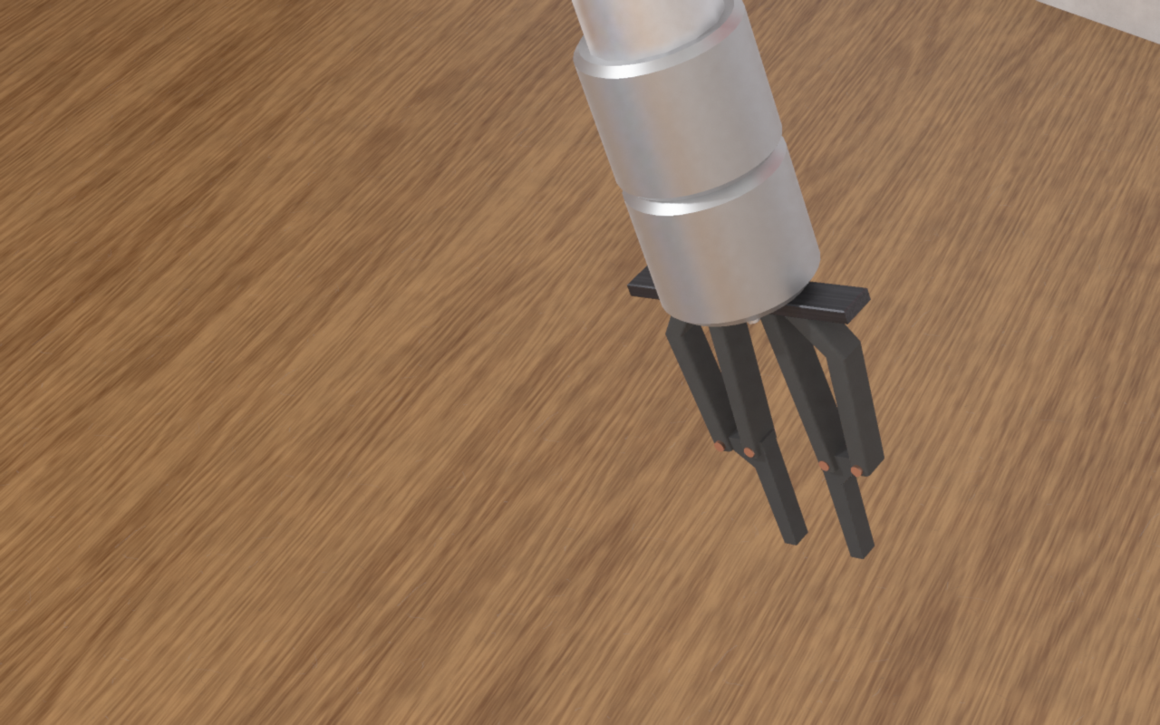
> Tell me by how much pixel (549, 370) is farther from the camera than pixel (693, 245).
It's 1.76 m farther away.
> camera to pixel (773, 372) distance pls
Approximately 2.56 m.
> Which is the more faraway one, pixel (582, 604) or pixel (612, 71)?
I'd go with pixel (582, 604).
